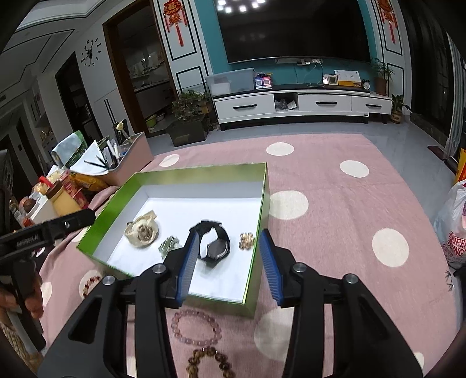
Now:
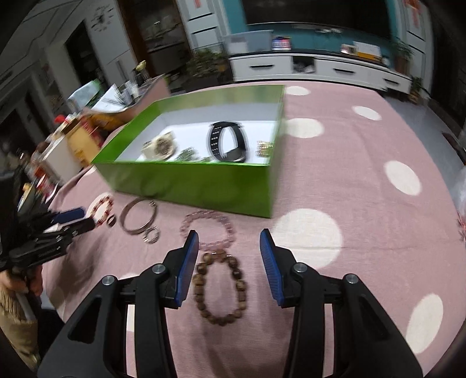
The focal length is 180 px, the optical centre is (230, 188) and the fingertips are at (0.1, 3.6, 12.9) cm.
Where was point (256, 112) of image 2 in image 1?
[240, 190]
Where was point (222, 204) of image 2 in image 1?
[207, 305]
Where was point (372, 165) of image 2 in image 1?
[359, 243]
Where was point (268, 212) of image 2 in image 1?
[250, 317]
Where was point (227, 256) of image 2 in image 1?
[215, 352]
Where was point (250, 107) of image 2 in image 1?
[233, 185]
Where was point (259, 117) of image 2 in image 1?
[243, 195]
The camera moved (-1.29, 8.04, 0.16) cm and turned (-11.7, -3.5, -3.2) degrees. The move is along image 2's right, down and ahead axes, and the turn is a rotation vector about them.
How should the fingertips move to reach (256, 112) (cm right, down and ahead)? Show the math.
Same point in image 1: (240, 190)
Lens distortion: too large to triangulate
Depth by eye ≈ 30.3 cm
Right of the camera ≈ 4.7 cm
Down from the camera ≈ -13.8 cm
From the fingertips = (right, down, depth) - fingertips = (4.7, -13.8, 30.3) - (0.1, 3.6, 12.9) = (4.6, -17.4, 17.4) cm
Would closing now pinch that exact spot? no
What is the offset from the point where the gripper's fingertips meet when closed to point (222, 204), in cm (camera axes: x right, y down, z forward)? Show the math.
Same point in image 1: (207, 305)
Lens distortion: too large to triangulate
Depth by eye ≈ 19.0 cm
Right of the camera = (x - centre x) * depth / focal length = (222 - 230) * 19.0 / 180 = -0.8 cm
Down from the camera = (y - centre y) * depth / focal length = (204 - 188) * 19.0 / 180 = 1.7 cm
From the fingertips = (right, down, depth) - fingertips = (-0.8, 1.7, 19.0) - (0.1, 3.6, 12.9) = (-0.9, -1.9, 6.1) cm
Would closing now pinch that exact spot? no
